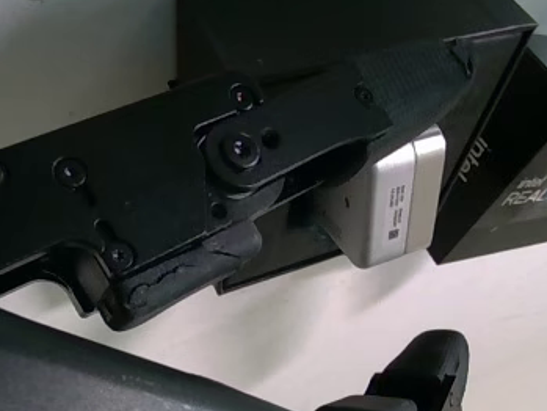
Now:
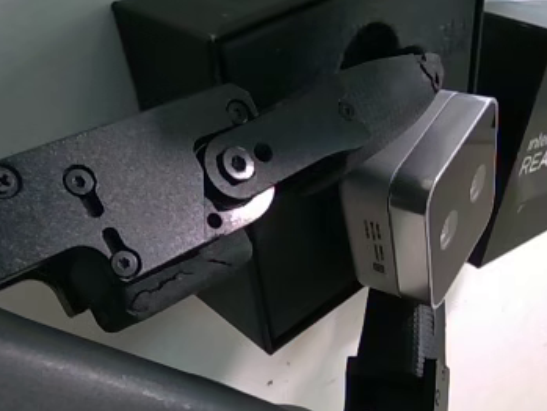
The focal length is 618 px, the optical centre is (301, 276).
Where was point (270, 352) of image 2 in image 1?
[220, 293]
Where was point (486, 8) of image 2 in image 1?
[535, 47]
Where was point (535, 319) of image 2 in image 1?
[498, 297]
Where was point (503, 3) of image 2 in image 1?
out of view
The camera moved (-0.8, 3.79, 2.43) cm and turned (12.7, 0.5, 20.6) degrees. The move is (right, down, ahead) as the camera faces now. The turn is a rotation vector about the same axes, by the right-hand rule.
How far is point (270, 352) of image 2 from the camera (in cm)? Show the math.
In image 1: (220, 293)
Lens distortion: small
With the camera's turn undone = (220, 293) rotated by (-12.7, -0.5, -20.6) degrees = (248, 460)
Shift in y = 460 - 352 = 108 px
Pixels from centre = 460 - 276 = 184 px
Depth = (focal length × move down - pixels from centre × move ahead) / shift = (618 × 3.79 - 184 × 2.43) / 108 = (2342.22 - 447.12) / 108 = 1895.1 / 108 = 17.5 cm
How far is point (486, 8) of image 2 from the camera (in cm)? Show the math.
In image 1: (535, 47)
Lens distortion: small
With the camera's turn undone = (535, 47) rotated by (-12.7, -0.5, -20.6) degrees = (448, 130)
Shift in y = 130 - 8 = 122 px
Pixels from centre = 130 - 276 = -146 px
Depth = (focal length × move down - pixels from centre × move ahead) / shift = (618 × 3.79 - (-146) × 2.43) / 122 = (2342.22 - (-354.78)) / 122 = 2697 / 122 = 22.1 cm
